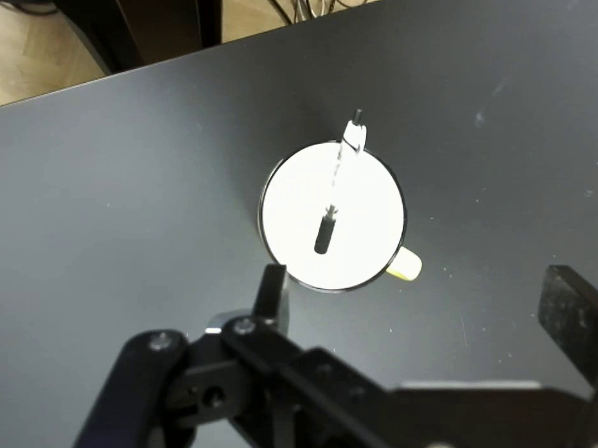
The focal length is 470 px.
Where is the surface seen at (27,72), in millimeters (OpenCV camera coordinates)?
(-586, -328, 1064)

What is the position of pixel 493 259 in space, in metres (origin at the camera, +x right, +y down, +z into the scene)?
(0.175, 0.032, 0.414)

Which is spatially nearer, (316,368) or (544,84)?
(316,368)

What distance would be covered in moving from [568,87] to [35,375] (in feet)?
1.662

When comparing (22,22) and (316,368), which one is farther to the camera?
(22,22)

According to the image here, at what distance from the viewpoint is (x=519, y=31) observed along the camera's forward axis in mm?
418

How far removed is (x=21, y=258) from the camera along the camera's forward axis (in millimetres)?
351

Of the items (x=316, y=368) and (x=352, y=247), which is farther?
(x=352, y=247)

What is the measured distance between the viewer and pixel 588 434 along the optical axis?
0.070 meters

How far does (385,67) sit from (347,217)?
15.1 centimetres

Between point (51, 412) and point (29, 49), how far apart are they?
0.968 m

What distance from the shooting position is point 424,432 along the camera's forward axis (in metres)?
0.071

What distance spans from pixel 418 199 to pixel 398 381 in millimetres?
157

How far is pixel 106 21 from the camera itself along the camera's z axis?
66.6cm

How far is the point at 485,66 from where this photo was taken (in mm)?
413

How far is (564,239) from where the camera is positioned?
0.426 meters

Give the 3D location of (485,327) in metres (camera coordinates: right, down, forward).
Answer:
(0.166, 0.092, 0.411)

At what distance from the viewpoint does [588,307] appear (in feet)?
0.416

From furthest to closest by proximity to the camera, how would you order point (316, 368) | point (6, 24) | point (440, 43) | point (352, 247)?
1. point (6, 24)
2. point (440, 43)
3. point (352, 247)
4. point (316, 368)

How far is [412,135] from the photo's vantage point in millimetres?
401

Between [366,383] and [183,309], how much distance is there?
30.1 cm

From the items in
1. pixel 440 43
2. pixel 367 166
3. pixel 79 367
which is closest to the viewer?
pixel 367 166

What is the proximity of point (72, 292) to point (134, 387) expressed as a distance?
294 millimetres
